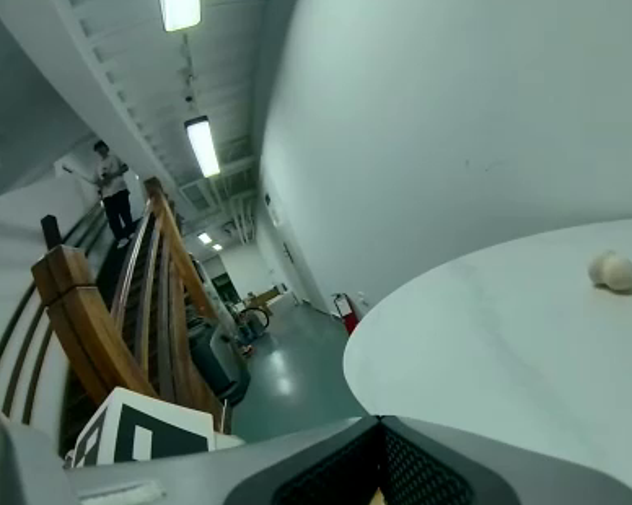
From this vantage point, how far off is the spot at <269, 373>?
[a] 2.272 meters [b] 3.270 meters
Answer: a
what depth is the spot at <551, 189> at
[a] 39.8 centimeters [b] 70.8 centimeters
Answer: a
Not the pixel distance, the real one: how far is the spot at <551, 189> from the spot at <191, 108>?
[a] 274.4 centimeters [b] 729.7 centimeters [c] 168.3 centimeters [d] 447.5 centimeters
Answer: a
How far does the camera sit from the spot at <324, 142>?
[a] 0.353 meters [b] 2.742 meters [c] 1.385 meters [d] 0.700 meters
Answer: c
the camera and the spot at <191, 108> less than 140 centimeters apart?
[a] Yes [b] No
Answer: b
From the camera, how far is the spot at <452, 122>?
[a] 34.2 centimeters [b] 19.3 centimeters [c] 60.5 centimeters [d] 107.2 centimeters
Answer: c
